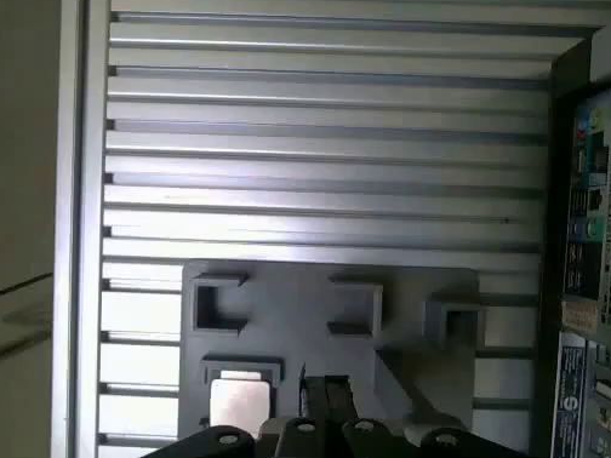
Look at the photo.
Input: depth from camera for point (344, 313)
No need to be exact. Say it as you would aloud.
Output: thirty-five centimetres
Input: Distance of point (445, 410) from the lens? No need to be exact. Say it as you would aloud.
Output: thirty-five centimetres
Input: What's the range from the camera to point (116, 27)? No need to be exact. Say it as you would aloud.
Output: thirty-five centimetres
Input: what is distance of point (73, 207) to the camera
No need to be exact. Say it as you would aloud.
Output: thirty-five centimetres
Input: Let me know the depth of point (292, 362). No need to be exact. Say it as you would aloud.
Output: thirty-five centimetres
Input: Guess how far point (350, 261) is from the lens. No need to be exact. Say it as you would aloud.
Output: thirty-six centimetres
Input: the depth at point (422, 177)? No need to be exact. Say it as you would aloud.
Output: thirty-six centimetres
